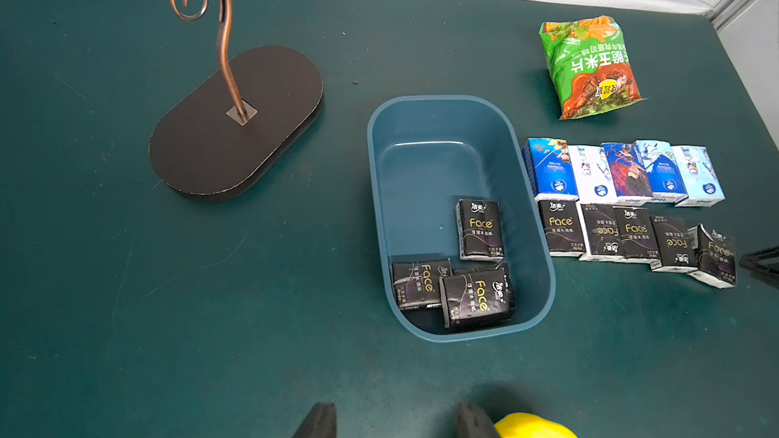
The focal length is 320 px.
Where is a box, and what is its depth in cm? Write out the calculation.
Location: (694, 162)
Edges: (697, 146), (700, 206)
Size in the image = √((700 - 697)² + (206 - 146)²) = 60 px
True size ≈ 7.9 cm
Depth = focal length · true size / size in the image = 320 · 7.9 / 60 = 42.1 cm
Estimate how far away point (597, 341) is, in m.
0.348
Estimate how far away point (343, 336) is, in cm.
31.6
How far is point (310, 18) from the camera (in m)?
0.439
